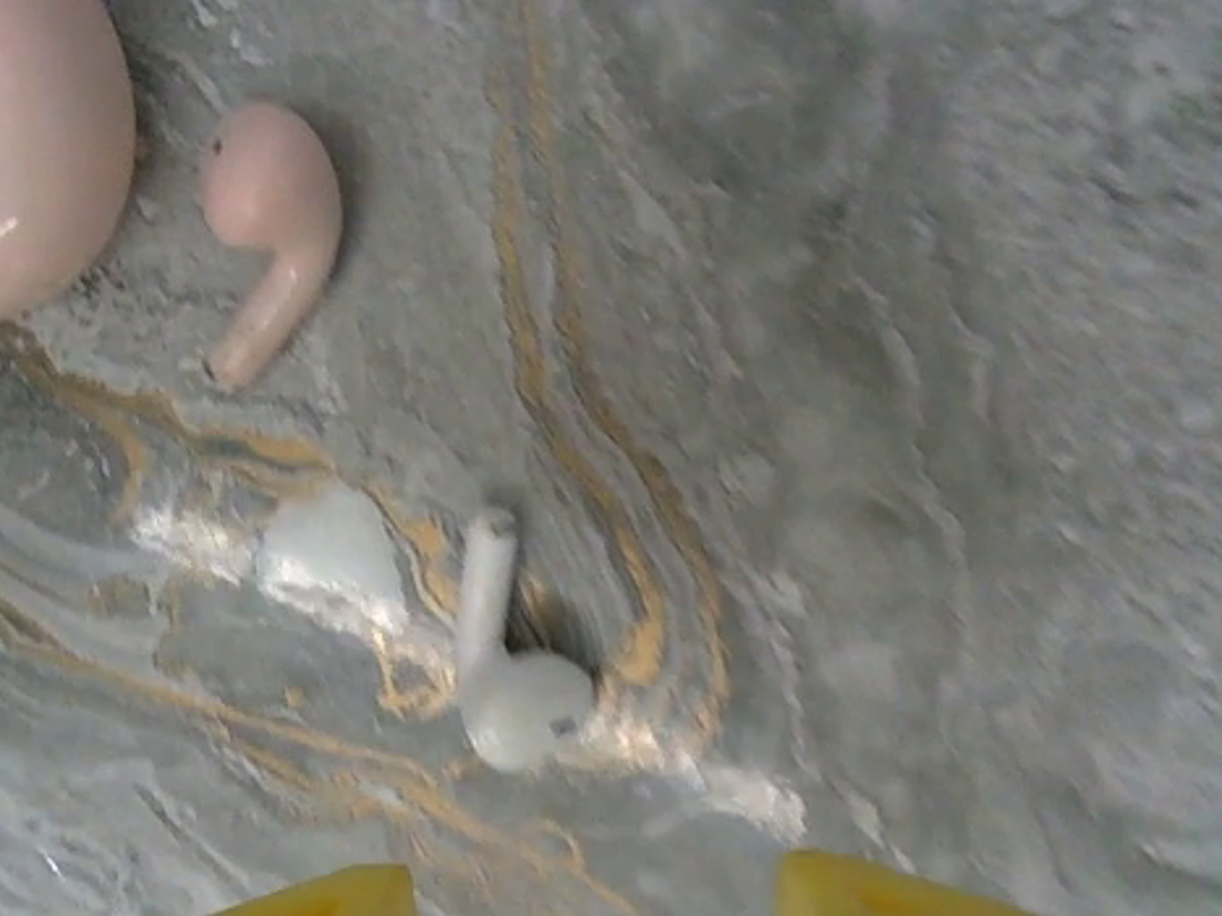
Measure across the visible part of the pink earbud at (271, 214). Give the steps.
Actual span ≈ 2.8 cm
Opposite edges: (268, 103), (277, 354)
Apparent span = √((277 − 268)² + (354 − 103)²) = 251 px
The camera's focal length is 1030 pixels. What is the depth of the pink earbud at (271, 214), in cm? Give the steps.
Distance = focal length × actual span ÷ apparent span = 1030 × 2.8 ÷ 251 = 11.5 cm
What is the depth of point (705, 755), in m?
0.134
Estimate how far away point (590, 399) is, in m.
0.120
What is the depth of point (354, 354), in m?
0.123
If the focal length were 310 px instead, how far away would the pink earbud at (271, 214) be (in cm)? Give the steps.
Distance = focal length × actual span ÷ apparent span = 310 × 2.8 ÷ 251 = 3.5 cm
